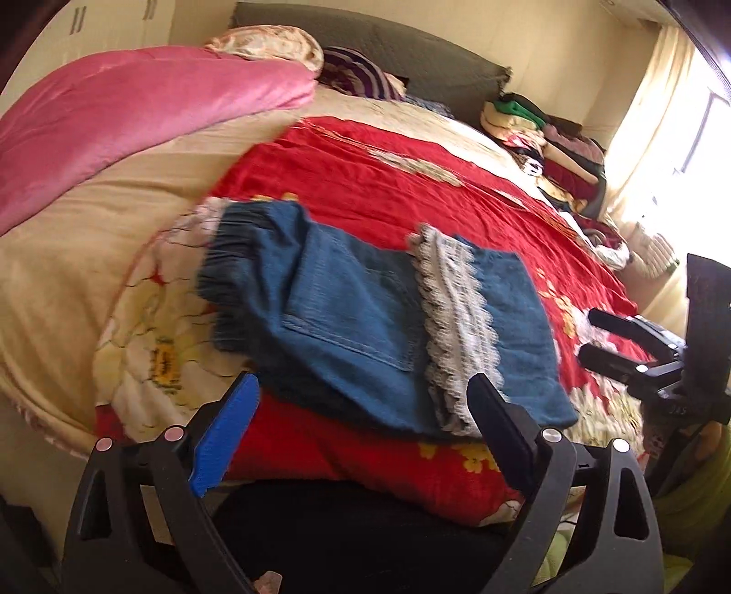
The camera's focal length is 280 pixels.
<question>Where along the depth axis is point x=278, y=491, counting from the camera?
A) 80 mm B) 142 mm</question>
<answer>B</answer>
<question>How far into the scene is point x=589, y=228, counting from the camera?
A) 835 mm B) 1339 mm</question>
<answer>B</answer>
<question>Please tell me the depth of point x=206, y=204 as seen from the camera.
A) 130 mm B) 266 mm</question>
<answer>B</answer>
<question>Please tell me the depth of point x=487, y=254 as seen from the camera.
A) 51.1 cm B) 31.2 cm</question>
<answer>B</answer>
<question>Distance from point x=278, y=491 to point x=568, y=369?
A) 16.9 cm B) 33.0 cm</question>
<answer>B</answer>
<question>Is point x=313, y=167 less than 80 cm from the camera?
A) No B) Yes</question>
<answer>B</answer>
